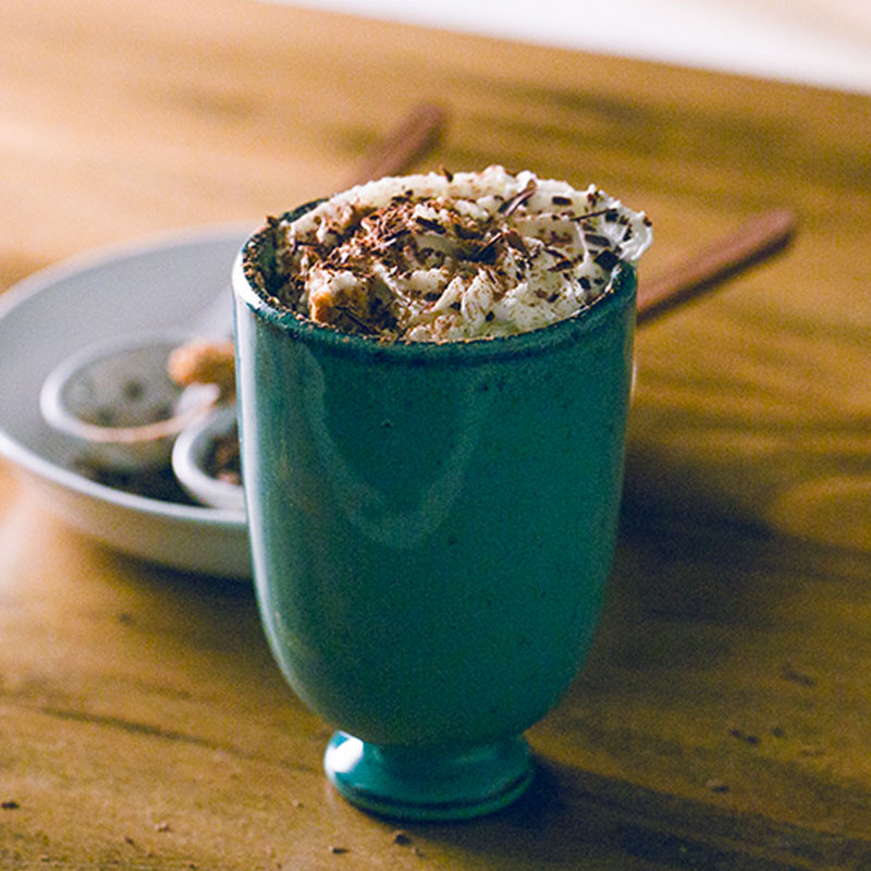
What distance separates the glazed ceramic cup located at 429,535 from the camera?
[A] 18.6 cm [B] 8.6 cm [C] 4.0 cm [D] 40.3 cm
[D] 40.3 cm
For the small white dish located at 122,403 and the cup foot base located at 428,777, whose distance to the camera is larger?
[A] the cup foot base [B] the small white dish
[B] the small white dish
Determine the distance from the hot chocolate drink located at 453,255 to the cup rim located at 408,346.
[A] 4.5 cm [B] 7.7 cm
[A] 4.5 cm
Who is nearer to the camera, the cup rim located at 408,346 or point 13,247?
[A] point 13,247 [B] the cup rim located at 408,346
[B] the cup rim located at 408,346
How far back from the hot chocolate drink located at 453,255 is point 216,438 along the optical axis?
[A] 7.8 cm [B] 5.4 cm [C] 16.2 cm [D] 11.2 cm
[C] 16.2 cm
which one closer to camera, point 223,625 or point 328,660?
[A] point 223,625 [B] point 328,660
[B] point 328,660
